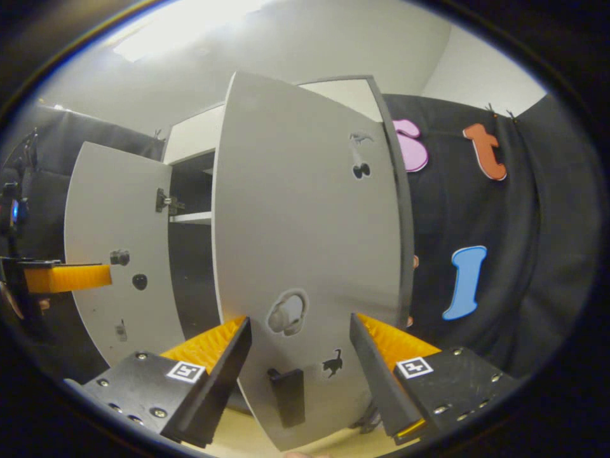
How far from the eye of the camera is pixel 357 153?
229mm

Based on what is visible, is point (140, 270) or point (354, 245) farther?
point (140, 270)

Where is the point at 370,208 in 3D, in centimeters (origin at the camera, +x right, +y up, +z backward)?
(7.8, 2.8, -23.3)

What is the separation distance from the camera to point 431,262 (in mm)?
583

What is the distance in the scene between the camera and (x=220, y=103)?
386mm

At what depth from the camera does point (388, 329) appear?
115 mm

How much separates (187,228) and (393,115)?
2.680 ft

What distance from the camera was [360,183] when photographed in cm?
22.6

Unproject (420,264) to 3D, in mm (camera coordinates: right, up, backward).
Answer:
(387, -130, -594)

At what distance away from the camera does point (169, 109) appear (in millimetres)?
1091

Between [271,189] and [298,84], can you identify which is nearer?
[271,189]

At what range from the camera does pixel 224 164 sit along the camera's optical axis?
0.451 feet

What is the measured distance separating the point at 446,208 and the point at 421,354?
2.139ft

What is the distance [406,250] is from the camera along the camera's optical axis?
10.44 inches

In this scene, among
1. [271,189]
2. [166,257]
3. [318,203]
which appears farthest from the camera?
[166,257]

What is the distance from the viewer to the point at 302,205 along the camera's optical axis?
177mm

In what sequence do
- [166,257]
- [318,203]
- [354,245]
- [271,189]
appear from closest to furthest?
[271,189] → [318,203] → [354,245] → [166,257]

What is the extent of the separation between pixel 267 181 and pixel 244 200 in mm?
27

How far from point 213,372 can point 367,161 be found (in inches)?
10.79

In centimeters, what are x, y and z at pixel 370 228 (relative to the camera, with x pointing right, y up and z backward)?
(7.6, 0.1, -23.0)

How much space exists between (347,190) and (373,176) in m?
0.06

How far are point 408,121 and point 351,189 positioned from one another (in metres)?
0.64

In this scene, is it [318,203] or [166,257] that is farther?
[166,257]
